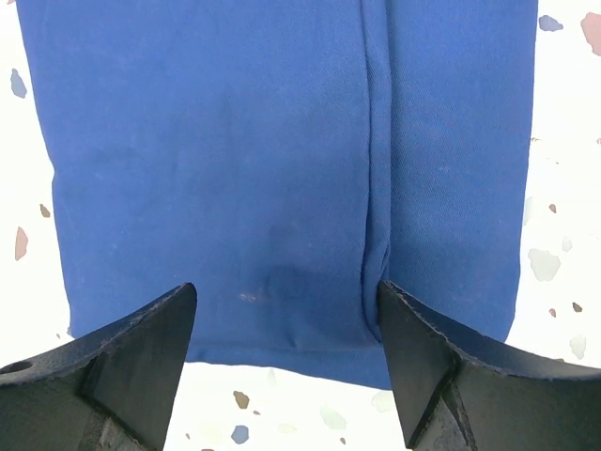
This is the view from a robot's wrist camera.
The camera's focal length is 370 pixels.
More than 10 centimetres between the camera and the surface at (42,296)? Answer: Yes.
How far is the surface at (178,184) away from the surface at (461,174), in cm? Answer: 13.5 centimetres.
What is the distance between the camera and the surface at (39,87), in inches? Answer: 8.3 inches.
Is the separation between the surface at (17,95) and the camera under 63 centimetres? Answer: Yes.
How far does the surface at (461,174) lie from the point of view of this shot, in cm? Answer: 15.8 centimetres.
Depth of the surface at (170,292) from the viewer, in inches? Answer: 5.1 inches.
